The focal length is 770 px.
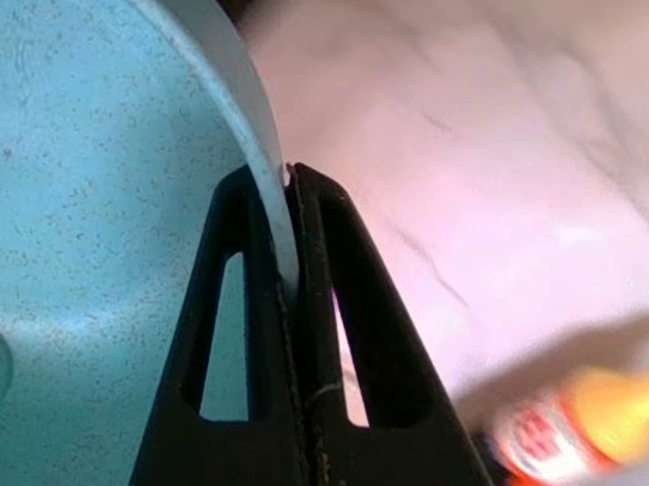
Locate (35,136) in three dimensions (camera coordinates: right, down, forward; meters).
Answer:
(-0.060, -0.022, 0.154)

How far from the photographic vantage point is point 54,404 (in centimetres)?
17.0

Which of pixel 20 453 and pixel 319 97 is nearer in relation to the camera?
pixel 20 453

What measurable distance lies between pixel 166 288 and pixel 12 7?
0.226ft

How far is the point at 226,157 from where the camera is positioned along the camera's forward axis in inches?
6.10

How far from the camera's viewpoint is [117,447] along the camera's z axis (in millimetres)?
160

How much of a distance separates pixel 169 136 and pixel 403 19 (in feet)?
0.868

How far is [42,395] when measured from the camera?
171mm

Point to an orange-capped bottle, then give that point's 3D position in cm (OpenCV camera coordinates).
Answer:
(585,431), at (15.4, 11.4, 49.9)

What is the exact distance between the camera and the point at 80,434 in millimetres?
163

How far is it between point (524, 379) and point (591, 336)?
63mm

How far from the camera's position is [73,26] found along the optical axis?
14.1 cm

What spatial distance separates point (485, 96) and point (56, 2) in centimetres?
31.6

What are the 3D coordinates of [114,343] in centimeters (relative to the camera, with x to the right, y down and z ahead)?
(-4.9, 2.3, 17.5)

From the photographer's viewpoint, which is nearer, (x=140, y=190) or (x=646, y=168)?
(x=140, y=190)

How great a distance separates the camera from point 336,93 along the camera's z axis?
0.427 meters

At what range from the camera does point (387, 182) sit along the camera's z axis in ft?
1.538

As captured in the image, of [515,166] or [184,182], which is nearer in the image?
[184,182]
